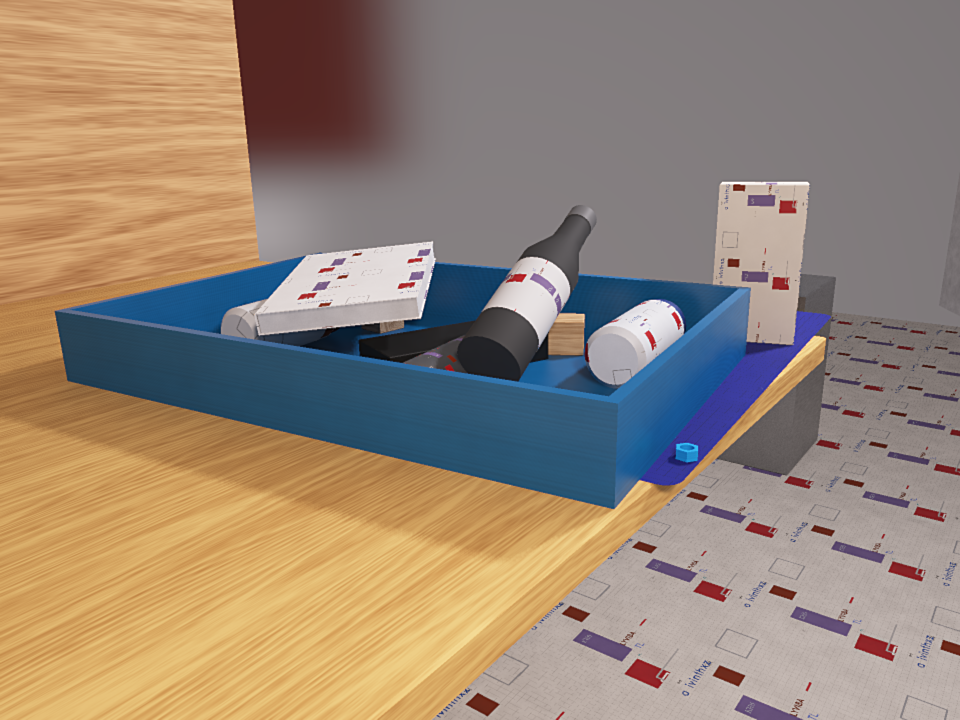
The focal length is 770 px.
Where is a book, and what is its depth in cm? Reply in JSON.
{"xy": [350, 289], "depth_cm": 80.6}
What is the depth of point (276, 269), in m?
1.029
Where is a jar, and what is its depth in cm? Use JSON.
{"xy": [633, 341], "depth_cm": 71.1}
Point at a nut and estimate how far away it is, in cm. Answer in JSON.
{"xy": [686, 452], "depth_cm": 58.0}
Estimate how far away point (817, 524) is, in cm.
234.7
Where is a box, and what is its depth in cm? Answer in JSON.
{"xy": [763, 252], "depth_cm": 85.8}
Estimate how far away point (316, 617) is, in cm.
40.8
